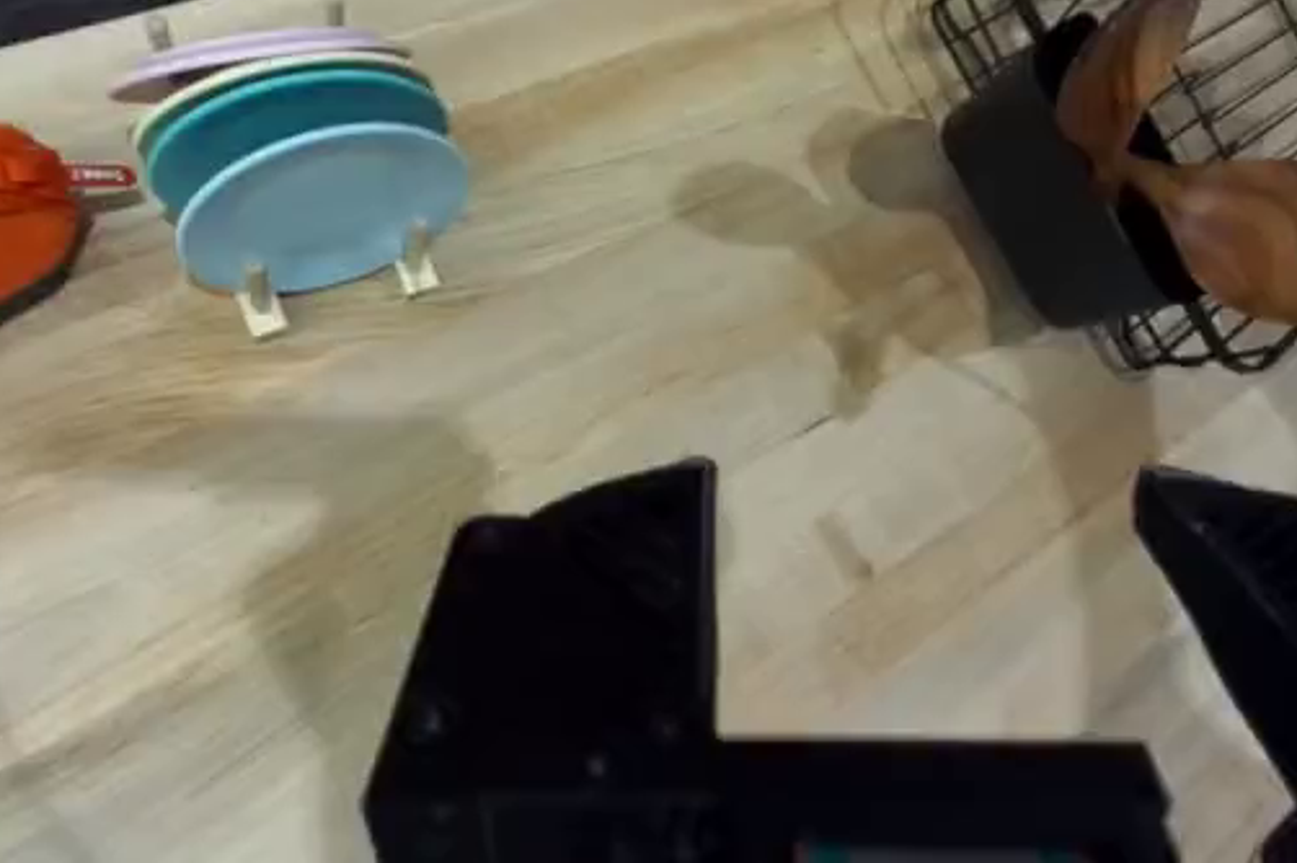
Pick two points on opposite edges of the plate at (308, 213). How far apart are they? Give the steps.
Actual size: about 11.0 cm
Opposite edges: (180, 255), (462, 161)
Apparent size = sqrt((462 - 180)^2 + (255 - 161)^2) = 297 px
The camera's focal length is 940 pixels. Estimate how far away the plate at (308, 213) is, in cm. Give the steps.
Distance from the camera = focal length * actual size / apparent size = 940 * 11.0 / 297 = 34.8 cm
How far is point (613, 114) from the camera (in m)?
0.51
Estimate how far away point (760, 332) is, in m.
0.52
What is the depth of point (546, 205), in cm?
48.2
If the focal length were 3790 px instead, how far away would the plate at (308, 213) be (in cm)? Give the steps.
Distance from the camera = focal length * actual size / apparent size = 3790 * 11.0 / 297 = 140.4 cm
